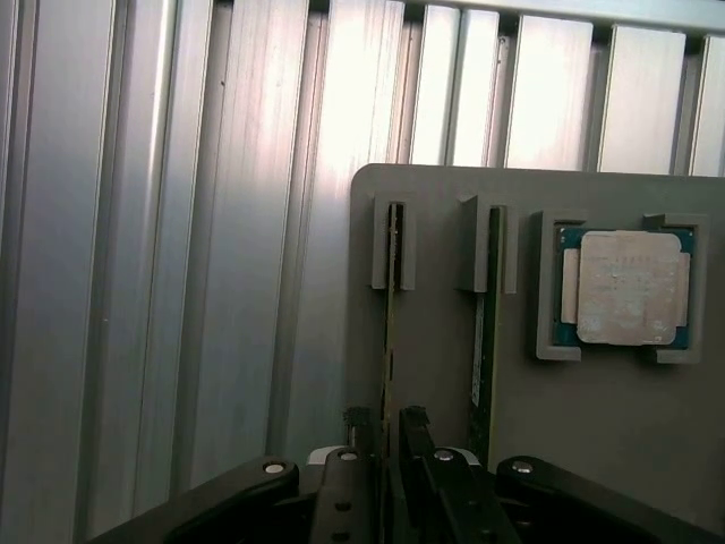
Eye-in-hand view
the grey holder at x=634, y=430 distance to camera: 18.2 cm
spatial distance the spot at x=73, y=323 to the square silver processor at x=627, y=286: 22.3 cm
the grey holder at x=634, y=430 distance from the spot at x=390, y=145: 15.5 cm
the square silver processor at x=627, y=286 distance from viewpoint: 16.7 cm
